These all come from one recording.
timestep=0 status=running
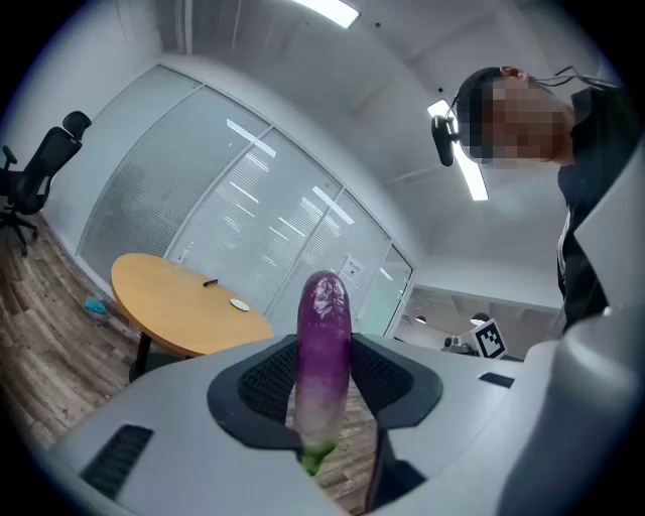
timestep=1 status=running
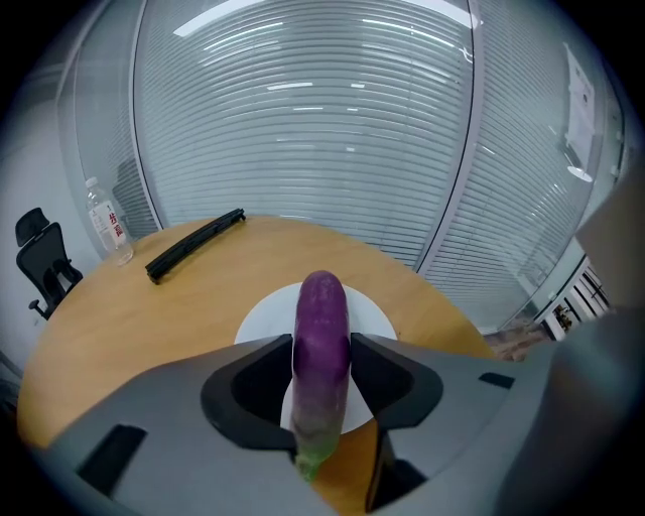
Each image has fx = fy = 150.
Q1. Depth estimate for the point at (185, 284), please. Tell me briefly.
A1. About 0.20 metres from the camera.

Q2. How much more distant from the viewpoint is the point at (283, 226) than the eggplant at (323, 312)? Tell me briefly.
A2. Close to 0.26 metres.

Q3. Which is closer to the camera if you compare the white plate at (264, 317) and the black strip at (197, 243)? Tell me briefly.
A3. The white plate is nearer.

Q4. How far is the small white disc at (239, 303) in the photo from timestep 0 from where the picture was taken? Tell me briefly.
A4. About 1.04 metres from the camera.

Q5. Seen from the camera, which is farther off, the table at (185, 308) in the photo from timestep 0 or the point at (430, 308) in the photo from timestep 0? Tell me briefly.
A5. Looks like the point at (430, 308) in the photo from timestep 0.

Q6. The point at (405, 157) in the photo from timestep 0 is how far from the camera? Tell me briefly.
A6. The camera is 1.80 metres from the point at (405, 157) in the photo from timestep 0.

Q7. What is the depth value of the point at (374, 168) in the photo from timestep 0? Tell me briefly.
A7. The point at (374, 168) in the photo from timestep 0 sits about 2.05 metres away.

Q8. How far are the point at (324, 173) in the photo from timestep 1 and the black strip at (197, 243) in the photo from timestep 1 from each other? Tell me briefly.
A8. Looks like 0.34 metres.

